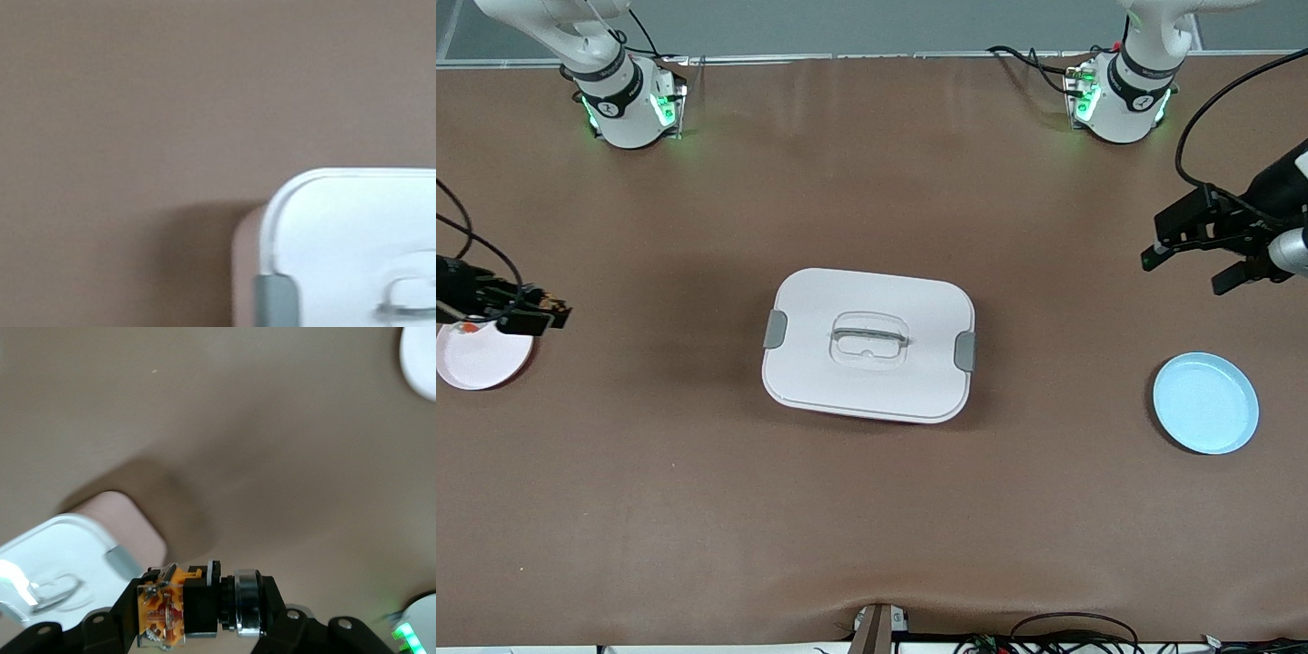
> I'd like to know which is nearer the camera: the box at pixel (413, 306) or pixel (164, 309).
The box at pixel (413, 306)
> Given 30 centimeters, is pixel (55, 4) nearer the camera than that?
No
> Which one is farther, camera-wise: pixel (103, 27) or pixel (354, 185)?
Pixel (103, 27)
